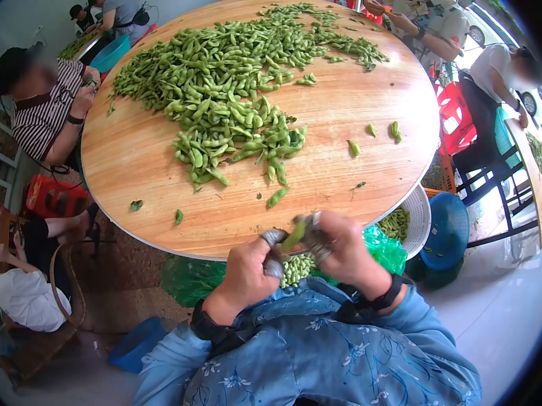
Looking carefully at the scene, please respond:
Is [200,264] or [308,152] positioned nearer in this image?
[308,152]

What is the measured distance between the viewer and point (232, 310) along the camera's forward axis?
244 mm

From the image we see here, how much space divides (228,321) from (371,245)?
38.4 cm

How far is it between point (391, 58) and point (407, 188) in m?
0.428

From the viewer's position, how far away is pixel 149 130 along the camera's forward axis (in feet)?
1.343

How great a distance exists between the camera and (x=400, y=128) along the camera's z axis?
14.44 inches

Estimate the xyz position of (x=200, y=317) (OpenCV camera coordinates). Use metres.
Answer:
(-0.092, 0.157, 0.241)

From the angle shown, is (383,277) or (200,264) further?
(200,264)

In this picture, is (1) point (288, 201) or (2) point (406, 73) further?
(2) point (406, 73)

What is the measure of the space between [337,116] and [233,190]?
25.5 centimetres

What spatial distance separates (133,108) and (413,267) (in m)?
1.477

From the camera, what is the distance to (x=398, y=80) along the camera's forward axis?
0.408 m

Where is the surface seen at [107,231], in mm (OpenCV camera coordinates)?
(-1147, 211, 1132)

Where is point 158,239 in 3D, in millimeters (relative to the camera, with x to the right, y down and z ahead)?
(-201, 67, 334)

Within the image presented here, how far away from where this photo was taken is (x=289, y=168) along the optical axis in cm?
35.5

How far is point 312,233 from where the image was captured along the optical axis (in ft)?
0.781

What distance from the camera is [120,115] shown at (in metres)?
0.439

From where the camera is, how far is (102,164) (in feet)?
1.289

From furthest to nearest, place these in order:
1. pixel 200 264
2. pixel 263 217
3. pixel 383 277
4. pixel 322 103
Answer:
pixel 200 264 > pixel 322 103 > pixel 263 217 > pixel 383 277

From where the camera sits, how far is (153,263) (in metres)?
1.046

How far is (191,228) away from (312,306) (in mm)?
271

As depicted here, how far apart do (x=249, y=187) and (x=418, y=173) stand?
1.092 feet

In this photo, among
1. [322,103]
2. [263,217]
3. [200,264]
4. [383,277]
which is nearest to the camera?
[383,277]
